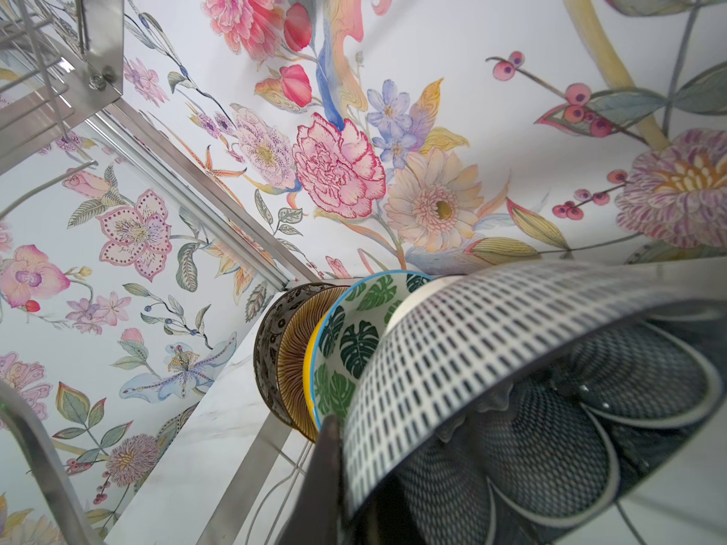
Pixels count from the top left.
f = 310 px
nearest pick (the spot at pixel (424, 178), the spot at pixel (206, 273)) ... the spot at pixel (424, 178)
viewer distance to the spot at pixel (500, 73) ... 8.0 inches
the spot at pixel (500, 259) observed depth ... 12.8 inches
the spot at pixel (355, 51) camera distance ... 9.3 inches
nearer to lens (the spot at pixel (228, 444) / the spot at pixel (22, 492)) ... the spot at pixel (228, 444)
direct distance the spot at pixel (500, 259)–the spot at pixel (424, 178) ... 4.5 inches
